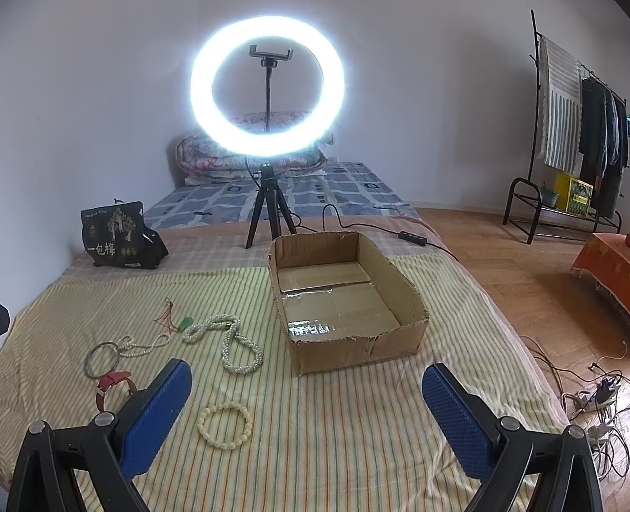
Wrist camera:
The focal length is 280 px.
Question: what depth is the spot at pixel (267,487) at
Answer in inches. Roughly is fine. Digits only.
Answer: 7

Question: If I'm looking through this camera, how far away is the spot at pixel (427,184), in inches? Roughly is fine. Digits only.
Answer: 72

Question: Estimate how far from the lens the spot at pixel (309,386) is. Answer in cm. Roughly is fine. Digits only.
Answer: 29

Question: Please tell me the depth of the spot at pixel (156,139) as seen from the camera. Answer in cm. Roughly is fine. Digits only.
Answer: 103

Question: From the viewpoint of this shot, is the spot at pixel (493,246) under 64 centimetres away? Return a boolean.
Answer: false

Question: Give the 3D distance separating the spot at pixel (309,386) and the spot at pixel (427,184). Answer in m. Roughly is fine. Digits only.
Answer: 1.87

